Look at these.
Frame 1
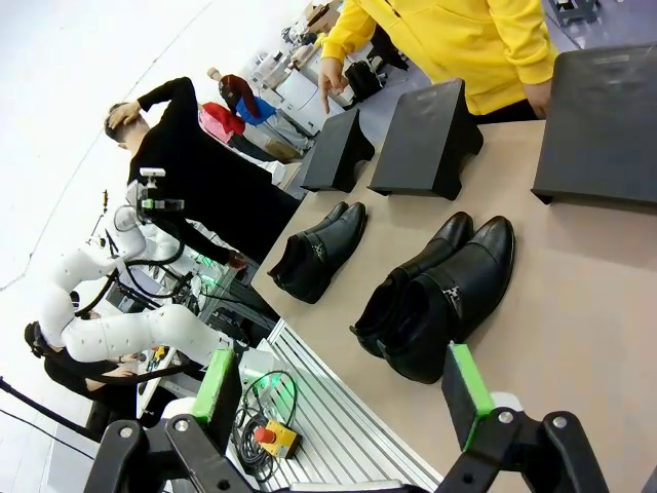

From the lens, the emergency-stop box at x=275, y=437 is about 81 cm away.
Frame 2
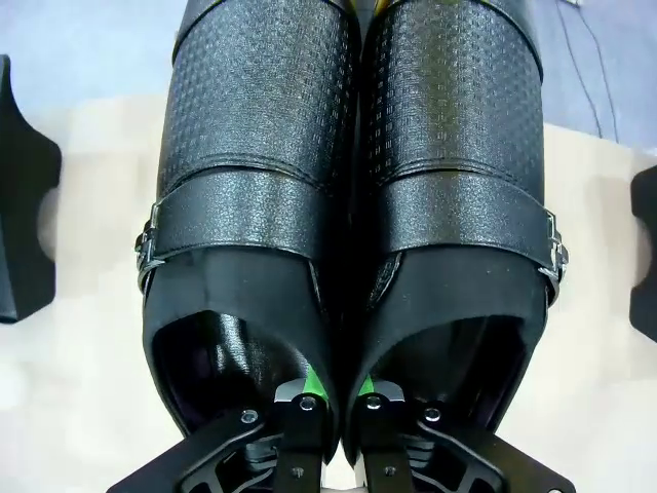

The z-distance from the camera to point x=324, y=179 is 11 cm.
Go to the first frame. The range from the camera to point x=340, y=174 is 101 cm.
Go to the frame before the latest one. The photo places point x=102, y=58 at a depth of 338 cm.
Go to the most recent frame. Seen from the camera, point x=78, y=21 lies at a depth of 124 cm.
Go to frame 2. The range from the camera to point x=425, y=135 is 10 cm.
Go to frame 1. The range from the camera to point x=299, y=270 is 83 cm.
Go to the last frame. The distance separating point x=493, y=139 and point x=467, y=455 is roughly 9 cm.
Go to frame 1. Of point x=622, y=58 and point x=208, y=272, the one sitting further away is point x=208, y=272.
